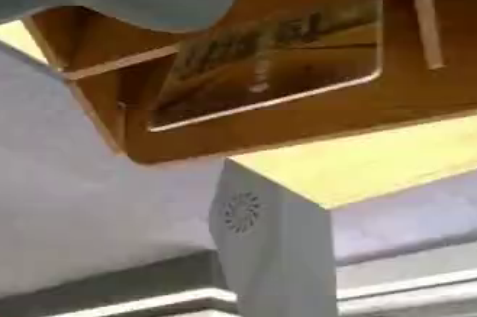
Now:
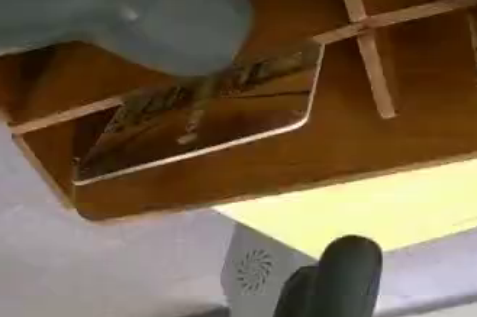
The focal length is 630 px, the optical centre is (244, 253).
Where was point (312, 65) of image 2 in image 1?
[373, 19]
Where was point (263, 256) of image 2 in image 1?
[250, 199]
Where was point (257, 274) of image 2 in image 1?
[245, 217]
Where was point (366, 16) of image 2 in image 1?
out of view
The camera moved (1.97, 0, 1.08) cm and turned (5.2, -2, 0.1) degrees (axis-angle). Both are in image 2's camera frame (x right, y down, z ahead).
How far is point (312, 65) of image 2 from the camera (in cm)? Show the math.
In image 1: (373, 19)
Lens distortion: small
Corrected for the turn = (373, 19) rotated by (-5.2, 2, -0.1) degrees = (392, 80)
Shift in x = 392 - 312 = 80 px
Pixels from centre = 392 - 244 = 148 px
Depth = (focal length × move right - pixels from centre × move ahead) / shift = (630 × 1.97 - 148 × 1.08) / 80 = (1241.1 - 159.84) / 80 = 1081.26 / 80 = 13.5 cm
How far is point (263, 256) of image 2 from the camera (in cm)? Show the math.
In image 1: (250, 199)
Lens distortion: small
Corrected for the turn = (250, 199) rotated by (-5.2, 2, -0.1) degrees = (272, 256)
Shift in x = 272 - 263 = 9 px, too small to triangulate
Estimated depth ≈ 128.5 cm
